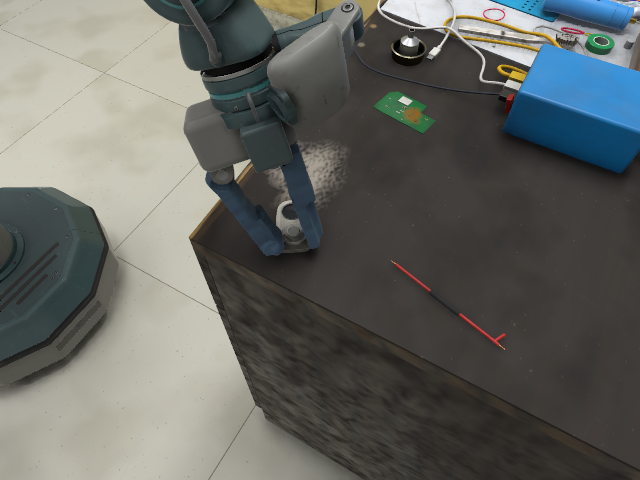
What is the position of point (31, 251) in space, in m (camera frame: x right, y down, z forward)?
(-0.692, 0.028, 1.152)

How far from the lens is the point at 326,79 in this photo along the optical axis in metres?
0.34

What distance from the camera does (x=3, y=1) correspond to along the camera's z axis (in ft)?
6.93

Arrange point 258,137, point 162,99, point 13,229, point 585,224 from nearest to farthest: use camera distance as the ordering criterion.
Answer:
point 258,137
point 585,224
point 13,229
point 162,99

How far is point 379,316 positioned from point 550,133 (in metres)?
0.30

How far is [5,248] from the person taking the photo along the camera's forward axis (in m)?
1.11

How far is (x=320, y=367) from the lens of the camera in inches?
24.14

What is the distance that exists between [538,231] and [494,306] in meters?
0.11

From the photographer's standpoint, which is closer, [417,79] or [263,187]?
[263,187]

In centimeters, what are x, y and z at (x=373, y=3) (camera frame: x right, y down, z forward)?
(19.2, -85.0, 172.6)

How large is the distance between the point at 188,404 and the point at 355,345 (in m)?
0.79

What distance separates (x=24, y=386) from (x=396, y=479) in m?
0.91

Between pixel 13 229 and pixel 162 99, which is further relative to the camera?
pixel 162 99

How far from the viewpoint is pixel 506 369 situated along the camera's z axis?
0.42 meters

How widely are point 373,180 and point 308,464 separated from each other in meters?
0.78

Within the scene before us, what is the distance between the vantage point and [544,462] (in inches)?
18.59

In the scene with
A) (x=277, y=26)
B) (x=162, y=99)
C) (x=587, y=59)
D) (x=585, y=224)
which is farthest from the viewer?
(x=277, y=26)

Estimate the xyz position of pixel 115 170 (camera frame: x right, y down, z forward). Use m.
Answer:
(-0.665, -0.226, 1.562)

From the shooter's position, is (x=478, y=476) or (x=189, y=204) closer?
(x=478, y=476)

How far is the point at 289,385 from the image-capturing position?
766 mm

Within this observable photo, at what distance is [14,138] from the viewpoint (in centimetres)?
164.2

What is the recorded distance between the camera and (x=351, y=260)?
0.48 m

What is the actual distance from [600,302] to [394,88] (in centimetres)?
35.4
